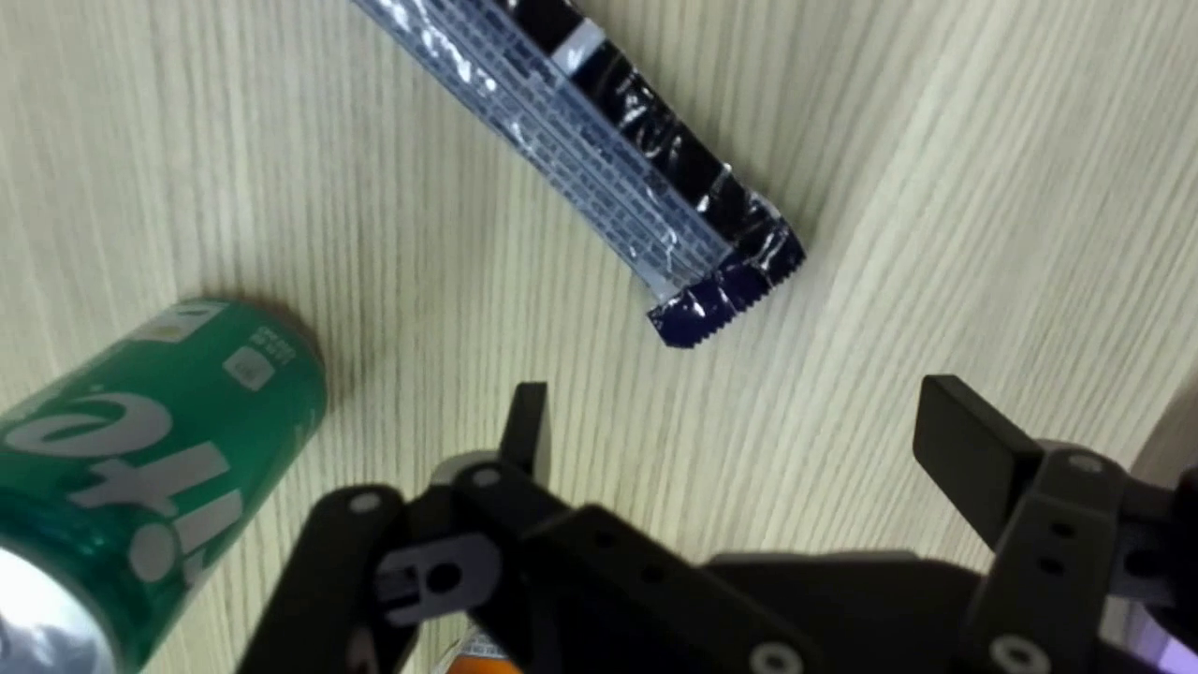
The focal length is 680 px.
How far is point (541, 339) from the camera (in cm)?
21.3
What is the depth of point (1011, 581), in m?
0.080
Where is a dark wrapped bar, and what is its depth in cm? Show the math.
Pixel: (580, 132)
Edges: (537, 168), (640, 74)
Size in the image = sqrt((640 - 537)^2 + (168 - 74)^2) = 139 px
Actual size ≈ 3.4 cm
Depth = focal length * actual size / size in the image = 680 * 3.4 / 139 = 16.6 cm
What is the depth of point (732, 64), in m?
0.179
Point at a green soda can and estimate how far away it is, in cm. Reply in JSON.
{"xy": [169, 459], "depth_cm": 14.4}
